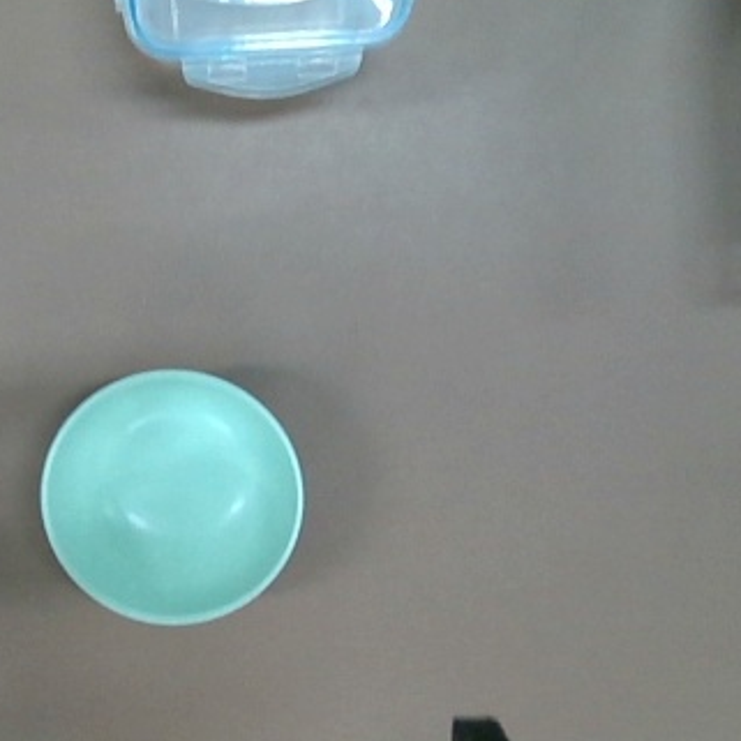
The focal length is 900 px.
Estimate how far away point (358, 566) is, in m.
0.51
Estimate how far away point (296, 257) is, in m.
0.48
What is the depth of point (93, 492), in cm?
49.1
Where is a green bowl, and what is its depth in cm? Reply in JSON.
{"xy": [174, 478], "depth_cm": 49.4}
